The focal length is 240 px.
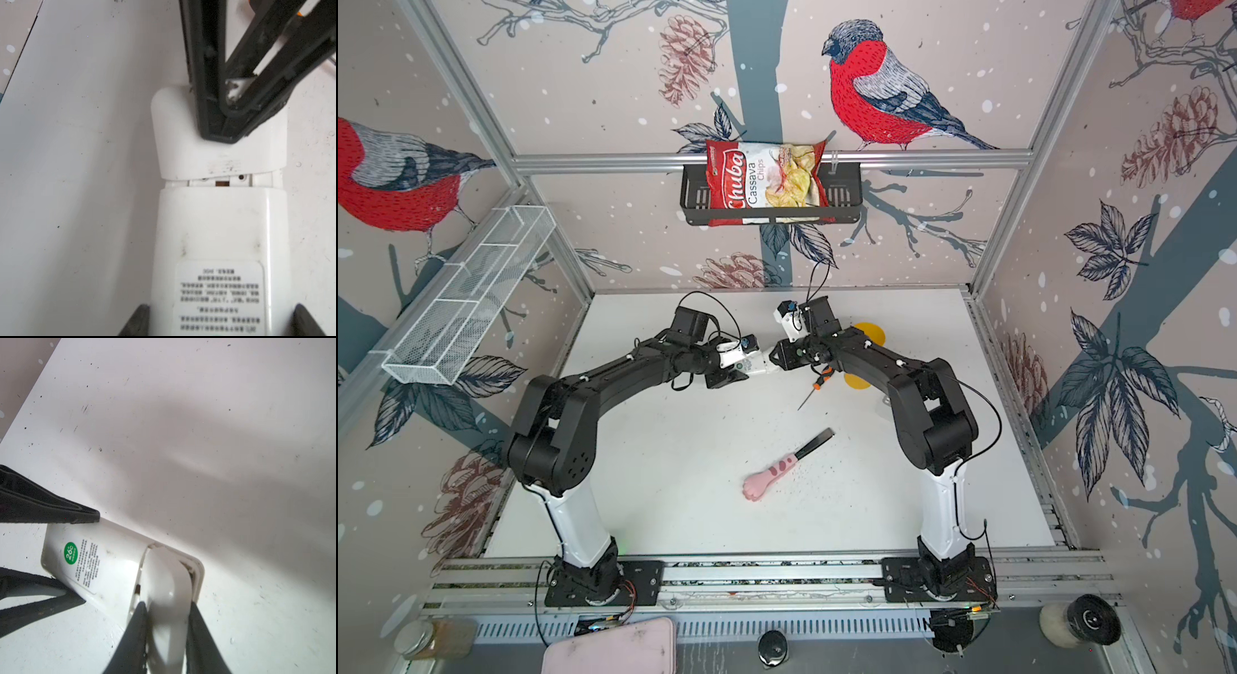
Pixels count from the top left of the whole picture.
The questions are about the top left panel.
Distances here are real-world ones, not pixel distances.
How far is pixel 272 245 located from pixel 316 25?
6.7cm

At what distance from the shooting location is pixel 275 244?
83 mm

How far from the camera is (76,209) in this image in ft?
0.807

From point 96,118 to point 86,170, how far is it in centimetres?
5.0

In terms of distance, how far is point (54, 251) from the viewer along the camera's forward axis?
0.245m

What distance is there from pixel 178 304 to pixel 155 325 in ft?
0.035

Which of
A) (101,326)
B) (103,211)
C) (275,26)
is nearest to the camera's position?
(275,26)

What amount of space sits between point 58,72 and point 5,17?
0.133m

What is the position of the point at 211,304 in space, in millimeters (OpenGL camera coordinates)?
(15, -44, -82)

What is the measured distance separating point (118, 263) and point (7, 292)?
117 mm

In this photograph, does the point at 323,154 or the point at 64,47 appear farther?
the point at 64,47

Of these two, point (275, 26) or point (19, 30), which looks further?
point (19, 30)

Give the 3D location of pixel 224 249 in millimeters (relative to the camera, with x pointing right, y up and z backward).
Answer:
(21, -28, -86)

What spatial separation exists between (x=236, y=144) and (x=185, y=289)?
54 mm

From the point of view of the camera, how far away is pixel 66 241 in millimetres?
241

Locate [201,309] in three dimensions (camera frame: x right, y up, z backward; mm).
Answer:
(12, -45, -82)

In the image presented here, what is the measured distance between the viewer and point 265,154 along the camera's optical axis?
0.304 feet

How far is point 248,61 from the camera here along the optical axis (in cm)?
9.8

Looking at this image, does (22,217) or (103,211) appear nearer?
(103,211)

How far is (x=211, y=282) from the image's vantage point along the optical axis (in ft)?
0.275

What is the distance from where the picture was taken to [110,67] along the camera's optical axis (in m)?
0.276

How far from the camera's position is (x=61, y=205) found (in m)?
0.255

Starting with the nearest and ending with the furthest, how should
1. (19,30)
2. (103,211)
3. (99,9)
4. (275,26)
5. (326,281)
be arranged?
(275,26)
(326,281)
(103,211)
(99,9)
(19,30)
